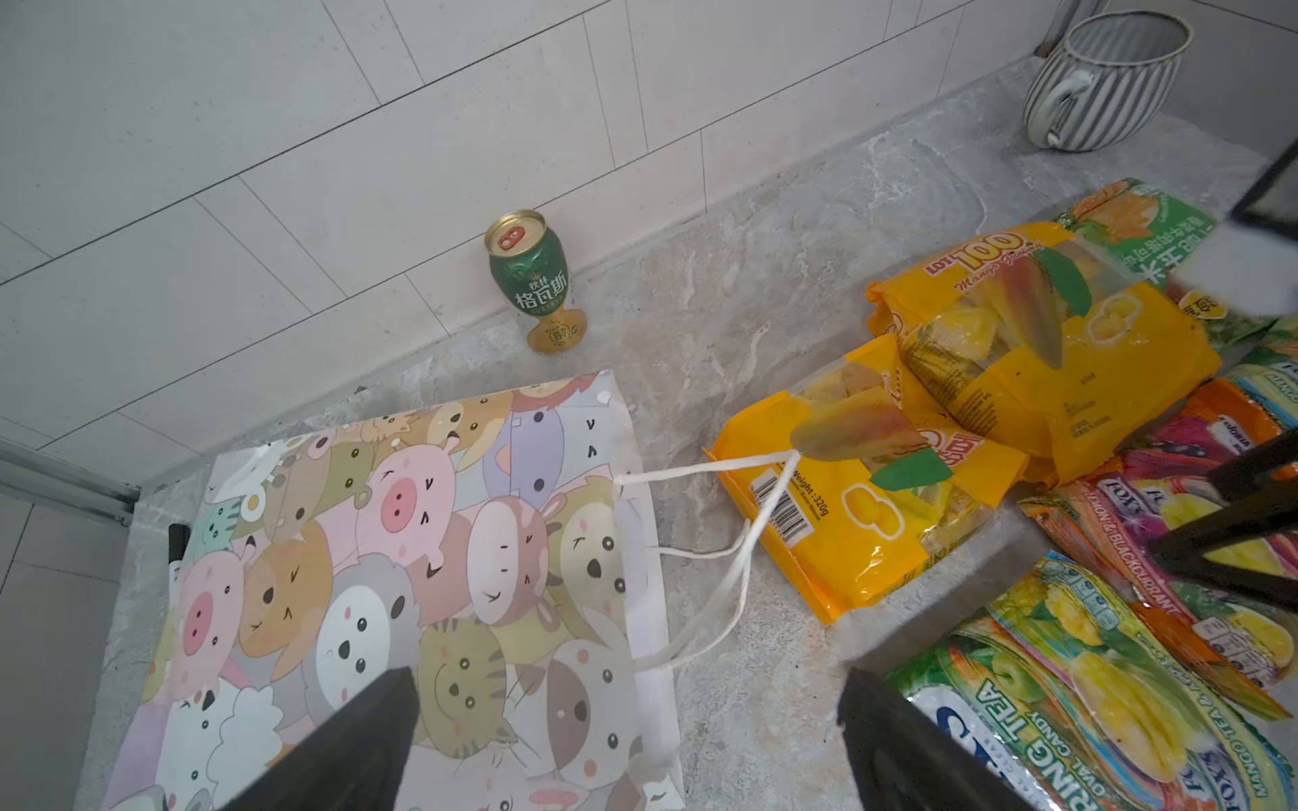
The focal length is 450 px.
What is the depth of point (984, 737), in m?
0.233
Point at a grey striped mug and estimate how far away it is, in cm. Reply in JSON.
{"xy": [1106, 77], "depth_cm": 38.5}
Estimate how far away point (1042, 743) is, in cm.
22.4
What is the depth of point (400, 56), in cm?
34.0
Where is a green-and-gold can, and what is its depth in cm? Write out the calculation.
Position in the image: (524, 251)
Edges: (503, 293), (567, 271)
Size in the image = sqrt((567 - 503)**2 + (293 - 271)**2) = 68 px
Real size ~ 5.6 cm
Distance = focal length * real size / size in the image = 450 * 5.6 / 68 = 37.1 cm
